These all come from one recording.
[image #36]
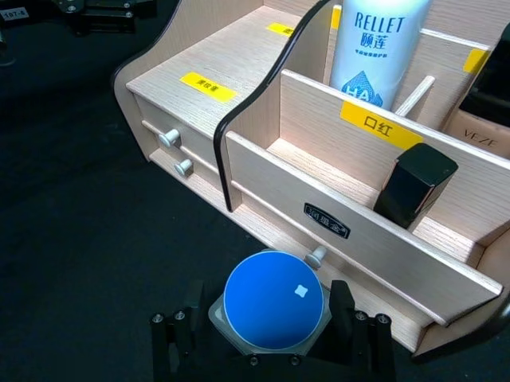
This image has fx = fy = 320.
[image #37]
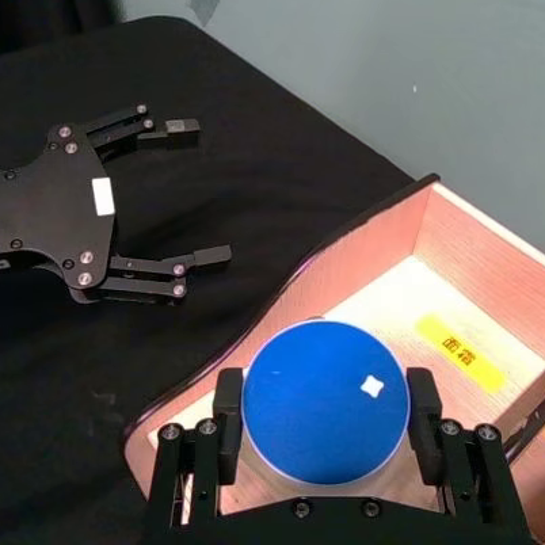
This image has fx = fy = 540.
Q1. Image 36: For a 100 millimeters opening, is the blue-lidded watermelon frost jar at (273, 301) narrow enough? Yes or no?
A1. Yes

